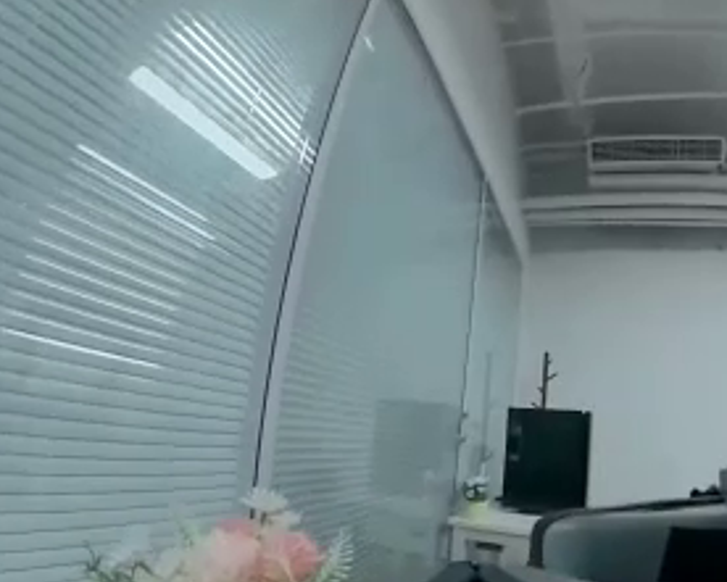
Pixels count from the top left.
Input: Is distance camera to the spot at (464, 528) smaller than 0.67 m? Format: JSON
Output: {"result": false}
Input: What distance separates the spot at (320, 90) from the spot at (620, 375) (meters)? Format: JSON
Output: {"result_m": 2.42}
Input: What distance separates the spot at (620, 375) from the camera (meters)? Format: JSON
Output: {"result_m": 2.20}
Input: As seen in the photo, which lies farther from the camera: the spot at (622, 132) or the spot at (330, 493)? Format: JSON
Output: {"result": "spot at (622, 132)"}
